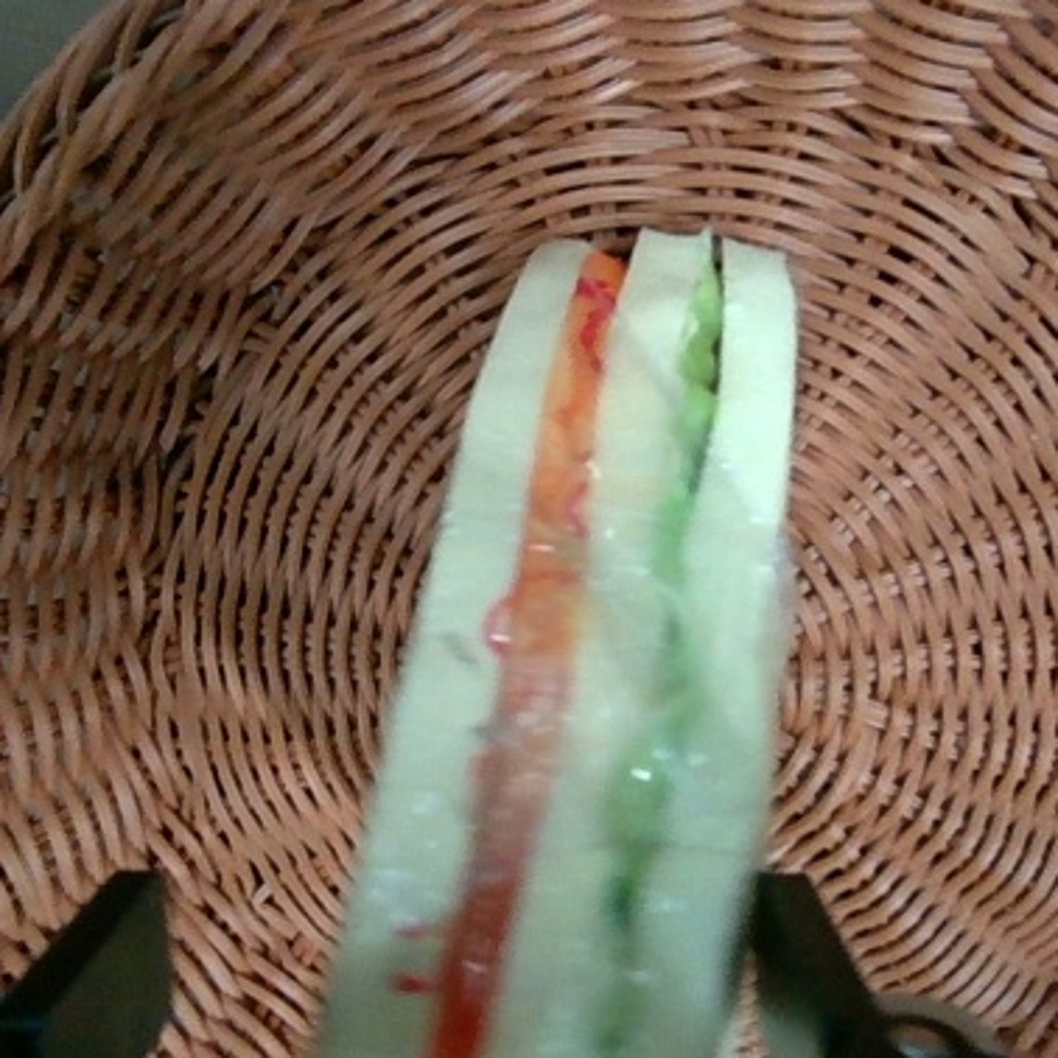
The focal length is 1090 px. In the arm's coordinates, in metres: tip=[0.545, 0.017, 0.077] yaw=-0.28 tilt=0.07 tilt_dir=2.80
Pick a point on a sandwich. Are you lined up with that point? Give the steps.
Sandwich: at (586, 790)
Spot straight below the gripper: (470, 896)
Error right in the image ≈ 0.017 m
Error up in the image ≈ 0.016 m
Image right, in the arm's axes = (cos(yaw), sin(yaw)) = (cos(-0.28), sin(-0.28)) = (0.961, -0.276)
Image up, in the arm's axes = (-sin(yaw), cos(yaw)) = (0.276, 0.961)
Move = error right × image right + error up × image up = 0.017 × (0.961, -0.276) + 0.016 × (0.276, 0.961) = (0.021, 0.011) m
Goal = tip + move = (0.545, 0.017) + (0.021, 0.011) = (0.566, 0.028) m
Distance to move = √(0.021² + 0.011²) = 0.024 m
Lined up (within 0.02 m)? 0.024 ≥ 0.02, so no
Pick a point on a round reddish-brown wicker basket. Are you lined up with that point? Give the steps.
Round reddish-brown wicker basket: at (155, 424)
Spot straight below the gripper: (470, 896)
Error right in the image ≈ -0.072 m
Error up in the image ≈ 0.069 m
Image right, in the arm's axes = (cos(yaw), sin(yaw)) = (cos(-0.28), sin(-0.28)) = (0.961, -0.276)
Image up, in the arm's axes = (-sin(yaw), cos(yaw)) = (0.276, 0.961)
Move = error right × image right + error up × image up = -0.072 × (0.961, -0.276) + 0.069 × (0.276, 0.961) = (-0.050, 0.086) m
Goal = tip + move = (0.545, 0.017) + (-0.050, 0.086) = (0.495, 0.103) m
Distance to move = √((-0.050)² + 0.086²) = 0.099 m
Lined up (within 0.02 m)? 0.099 ≥ 0.02, so no
